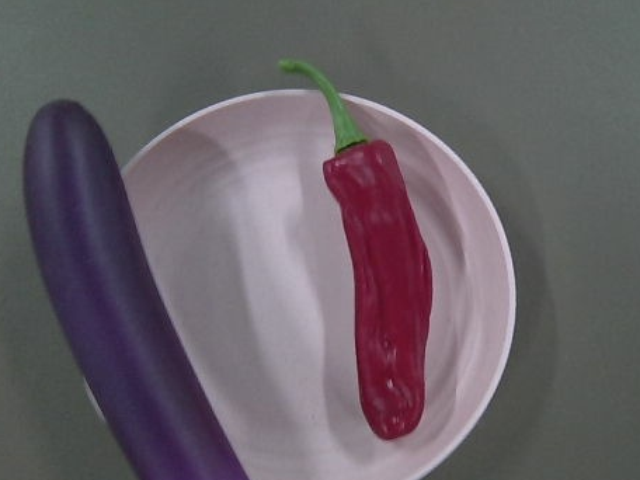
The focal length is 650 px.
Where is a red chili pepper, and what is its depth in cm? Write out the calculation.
Pixel: (362, 176)
Endpoints: (339, 96), (416, 425)
Span in pixels = sqrt((416 - 339)**2 + (425 - 96)**2) = 338 px
Physical span ~ 15.4 cm
Depth = focal length * physical span / span in pixels = 650 * 15.4 / 338 = 29.6 cm
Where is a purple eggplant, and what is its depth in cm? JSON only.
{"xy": [125, 347], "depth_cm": 25.0}
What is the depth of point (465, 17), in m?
0.342
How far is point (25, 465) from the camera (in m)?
0.304
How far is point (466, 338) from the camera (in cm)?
30.5
